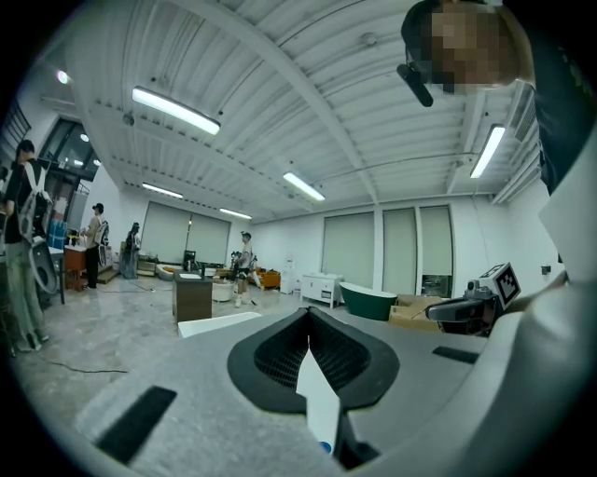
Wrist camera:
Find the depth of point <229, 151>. roughly 83 inches
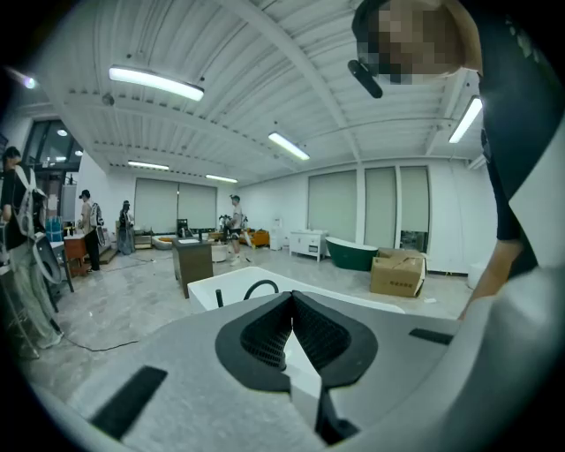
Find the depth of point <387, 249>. roughly 96 inches
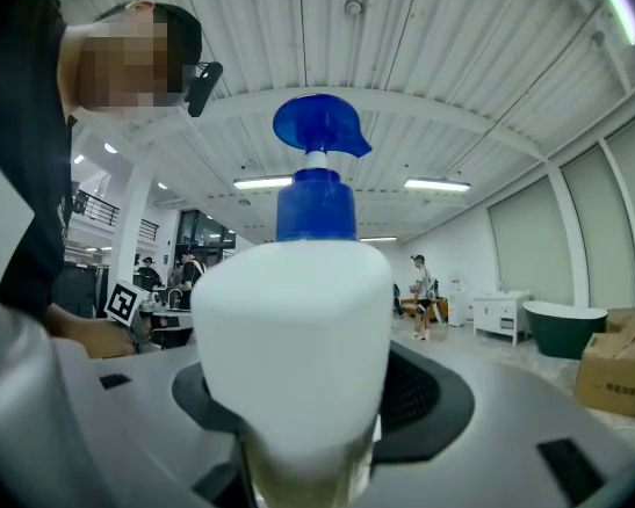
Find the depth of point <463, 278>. roughly 135 inches
